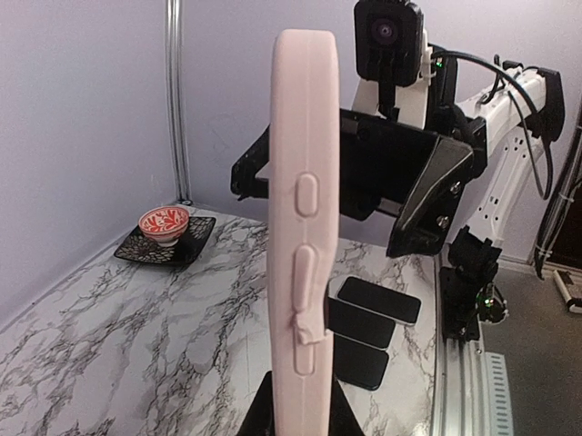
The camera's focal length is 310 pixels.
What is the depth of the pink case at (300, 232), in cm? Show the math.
Physical span ≈ 1.2 cm
Opposite edges: (269, 232), (337, 233)
Span in the image = √((337 − 269)² + (233 − 232)²) = 68 px
Distance from the camera = focal length × physical span ÷ span in the image = 310 × 1.2 ÷ 68 = 5.5 cm
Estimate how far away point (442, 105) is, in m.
0.233
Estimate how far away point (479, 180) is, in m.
0.612
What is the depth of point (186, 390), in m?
0.354
